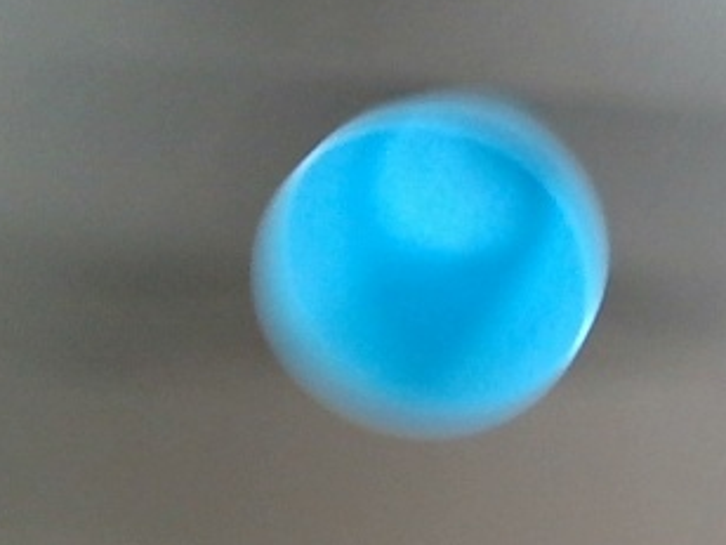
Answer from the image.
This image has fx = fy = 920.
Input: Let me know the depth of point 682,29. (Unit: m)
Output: 0.259 metres or so.
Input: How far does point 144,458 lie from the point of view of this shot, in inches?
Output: That's 13.6 inches.
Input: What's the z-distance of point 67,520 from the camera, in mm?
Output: Depth: 363 millimetres.
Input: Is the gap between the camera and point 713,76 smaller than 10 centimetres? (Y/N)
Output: N.
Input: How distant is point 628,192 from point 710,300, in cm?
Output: approx 4.6 centimetres
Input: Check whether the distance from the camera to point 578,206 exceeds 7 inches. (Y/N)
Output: Y.
